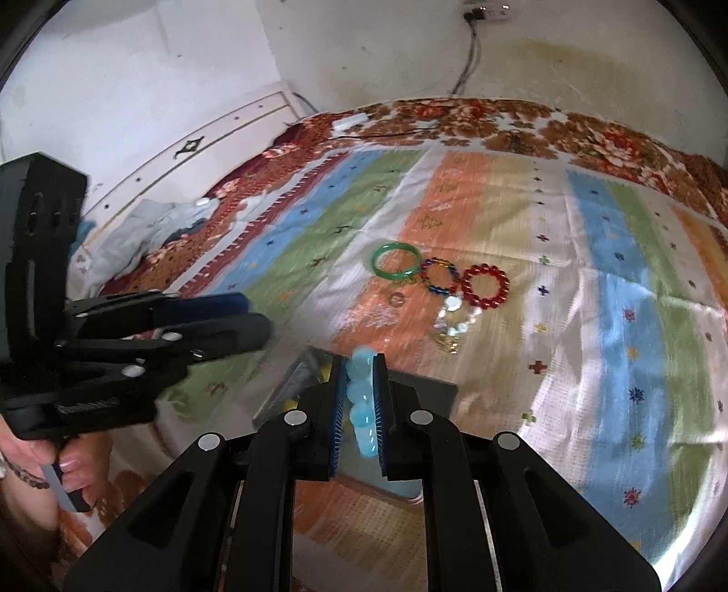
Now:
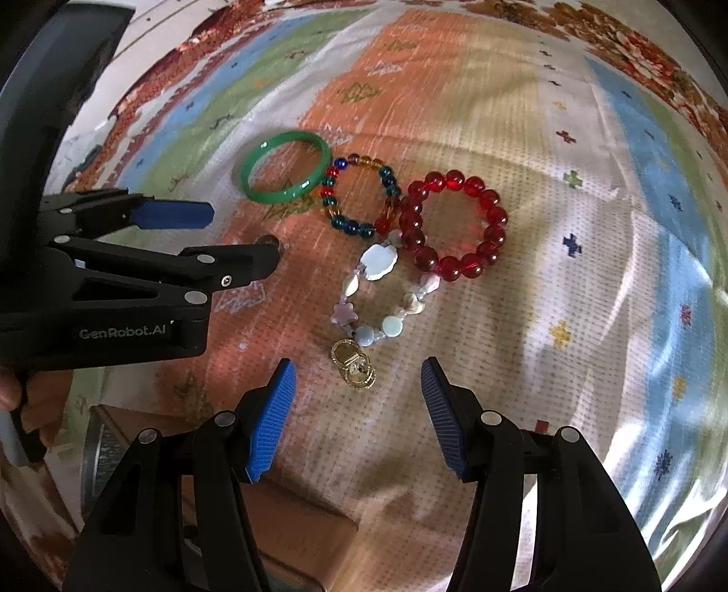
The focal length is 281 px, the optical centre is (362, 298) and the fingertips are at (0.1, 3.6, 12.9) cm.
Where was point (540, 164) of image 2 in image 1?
[526, 256]
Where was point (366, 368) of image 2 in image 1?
[454, 344]
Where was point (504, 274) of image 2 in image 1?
[510, 305]
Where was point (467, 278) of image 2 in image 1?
[493, 308]
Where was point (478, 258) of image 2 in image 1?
[497, 299]
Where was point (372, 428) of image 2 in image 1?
[458, 370]
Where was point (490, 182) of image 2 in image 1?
[501, 267]
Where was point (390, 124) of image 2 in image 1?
[449, 242]
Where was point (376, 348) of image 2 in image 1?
[457, 336]
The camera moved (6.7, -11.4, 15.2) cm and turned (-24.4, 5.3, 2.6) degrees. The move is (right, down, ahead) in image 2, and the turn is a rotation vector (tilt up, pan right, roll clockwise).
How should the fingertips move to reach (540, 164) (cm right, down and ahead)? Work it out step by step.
Same point in image 1: (526, 256)
Lens distortion: too large to triangulate
Depth by eye ≈ 15.5 cm
Right of the camera ≈ 12.8 cm
Down from the camera ≈ -9.6 cm
Offset = (right, down, depth) - fingertips = (12.8, -9.6, 15.5) - (0.1, 3.6, 12.9) = (12.7, -13.2, 2.6) cm
Between the fingers? no
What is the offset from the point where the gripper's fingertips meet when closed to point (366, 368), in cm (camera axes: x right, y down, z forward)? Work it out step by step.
Same point in image 1: (454, 344)
Lens distortion: small
With the camera's turn undone = (454, 344) rotated by (24.4, -5.3, -2.6) degrees = (427, 219)
Shift in y = 219 - 368 = -149 px
Pixels from centre = 219 - 298 = -79 px
Depth = (focal length · move down - pixels from centre · move ahead) / shift = (281 · (-11.4) - (-79) · 15.2) / (-149) = (-3203.4 - (-1200.8)) / (-149) = -2002.6 / (-149) = 13.4 cm
Right of the camera = (x - centre x) · depth / focal length = (366 - 362) · 13.4 / 281 = 0.2 cm
Down from the camera = (y - centre y) · depth / focal length = (368 - 298) · 13.4 / 281 = 3.3 cm
Offset = (right, down, depth) - fingertips = (0.2, 3.3, 13.4) - (0.1, 3.6, 12.9) = (0.1, -0.3, 0.5) cm
Between the fingers? maybe
